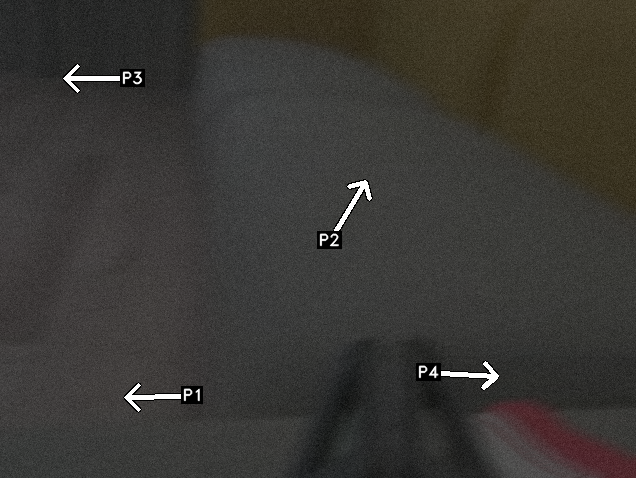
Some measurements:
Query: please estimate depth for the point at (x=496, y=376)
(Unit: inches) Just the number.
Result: 22.2
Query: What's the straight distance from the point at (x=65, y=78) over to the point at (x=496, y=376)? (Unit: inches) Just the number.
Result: 126.5
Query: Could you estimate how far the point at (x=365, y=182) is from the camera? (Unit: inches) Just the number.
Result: 34.8
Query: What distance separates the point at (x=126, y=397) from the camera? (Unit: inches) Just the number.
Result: 41.4
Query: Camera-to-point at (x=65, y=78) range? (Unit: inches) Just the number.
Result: 134.3
